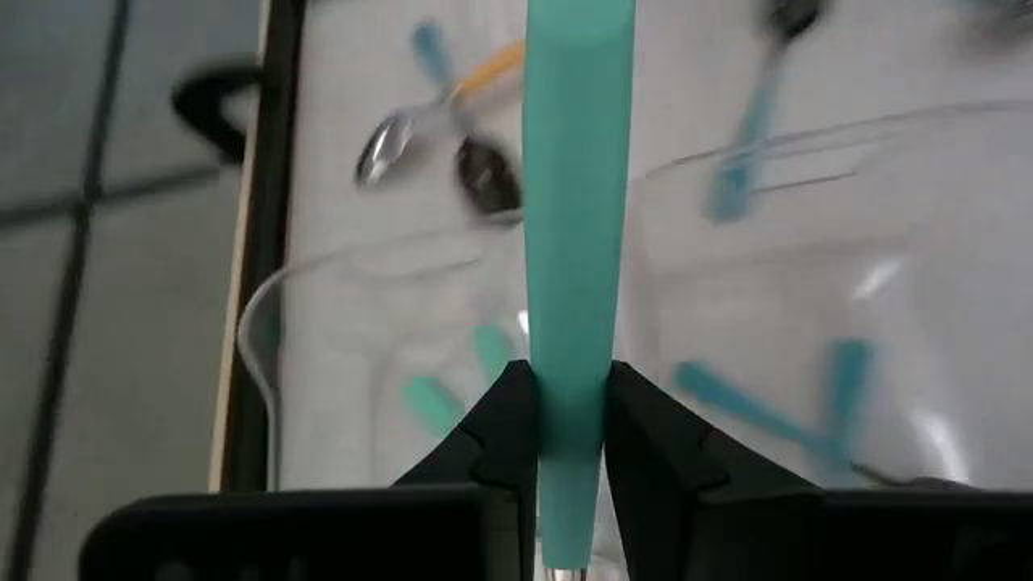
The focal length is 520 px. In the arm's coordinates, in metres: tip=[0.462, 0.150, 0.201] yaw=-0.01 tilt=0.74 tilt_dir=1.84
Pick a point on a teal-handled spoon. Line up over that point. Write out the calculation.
Teal-handled spoon: pixel (575, 242)
Going straight down, the gripper lands at: (570, 386)
Offset right in the picture ≈ 0.008 m
Offset up in the picture ≈ 0.015 m
Picture right, in the arm's axes = (cos(yaw), sin(yaw)) = (cos(-0.01), sin(-0.01)) = (1.000, -0.010)
Picture up, in the arm's axes = (-sin(yaw), cos(yaw)) = (0.010, 1.000)
Move = offset right × picture right + offset up × picture up = 0.008 × (1.000, -0.010) + 0.015 × (0.010, 1.000) = (0.008, 0.015) m
Goal = tip + move = (0.462, 0.150) + (0.008, 0.015) = (0.470, 0.165) m
Length of the move = √(0.008² + 0.015²) = 0.017 m
Lined up to begin with (within 0.02 m)? 0.017 < 0.02, so yes
